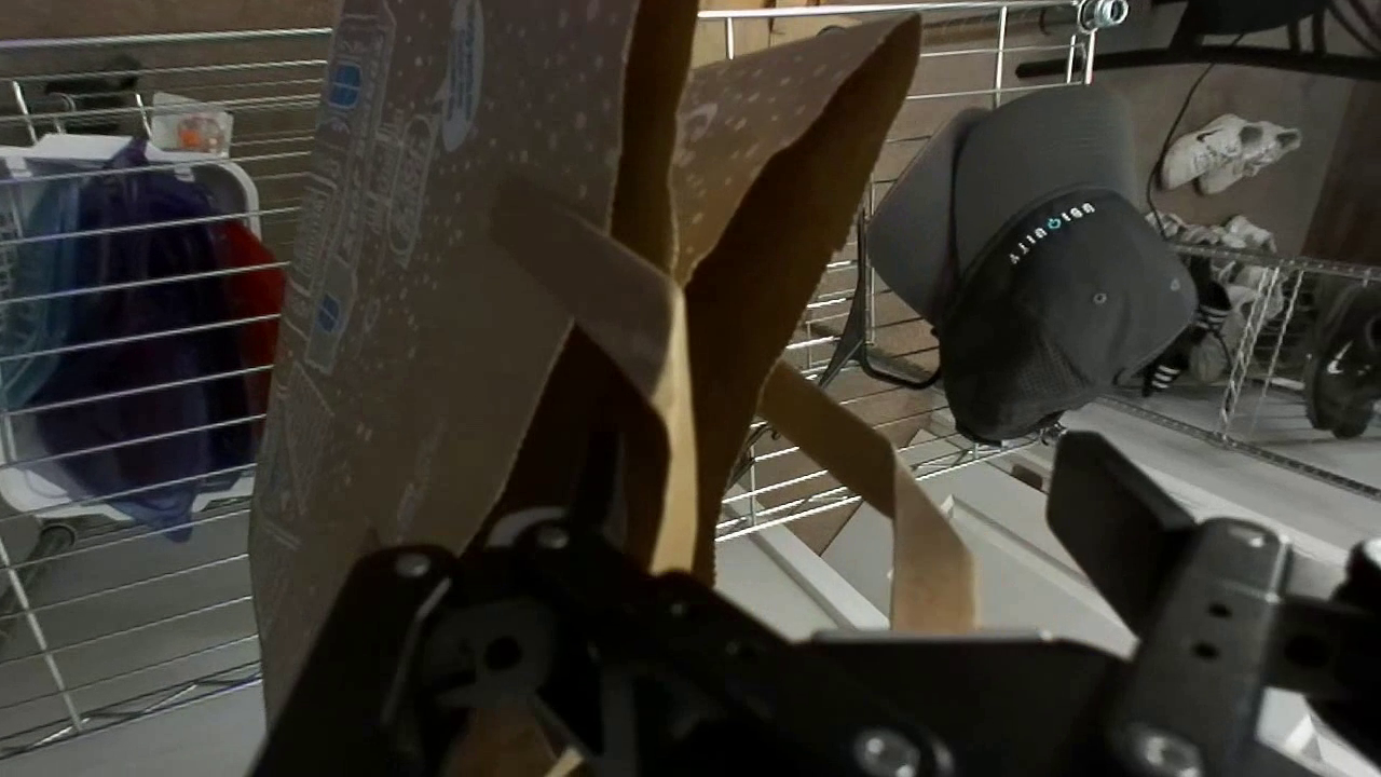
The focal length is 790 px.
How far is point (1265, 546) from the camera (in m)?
0.11
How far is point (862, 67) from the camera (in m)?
0.20
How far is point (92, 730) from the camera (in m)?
0.52
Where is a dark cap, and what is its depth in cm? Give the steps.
Location: (1019, 251)
Edges: (961, 113), (1107, 387)
Span in pixels = sqrt((1107 - 961)**2 + (387 - 113)**2) = 310 px
Physical span ~ 23.4 cm
Distance = focal length * physical span / span in pixels = 790 * 23.4 / 310 = 59.6 cm
